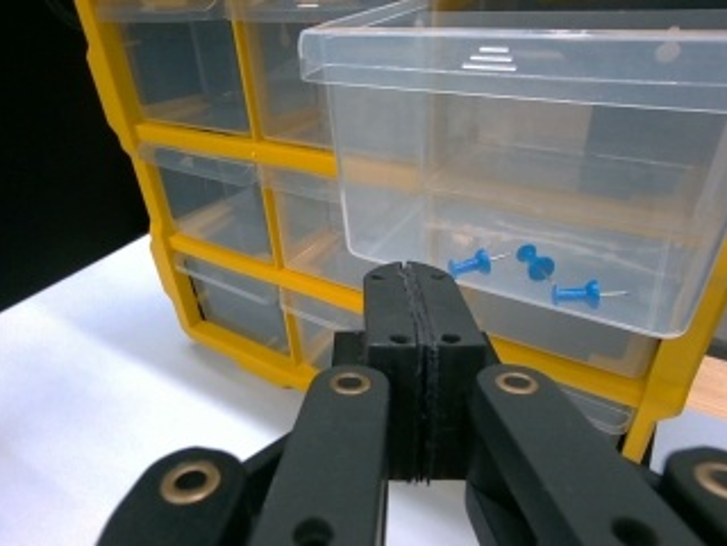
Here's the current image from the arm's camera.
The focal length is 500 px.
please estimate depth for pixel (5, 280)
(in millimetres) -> Pixel (5, 280) sits about 1259 millimetres away.
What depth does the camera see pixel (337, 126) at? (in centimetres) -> About 15.7 centimetres.
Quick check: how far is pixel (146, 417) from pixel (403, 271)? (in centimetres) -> 35.3 centimetres or so.
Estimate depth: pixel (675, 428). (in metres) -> Roughly 0.366 metres.
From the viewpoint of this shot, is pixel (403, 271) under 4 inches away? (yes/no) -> no
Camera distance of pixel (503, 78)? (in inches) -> 4.5 inches or so.
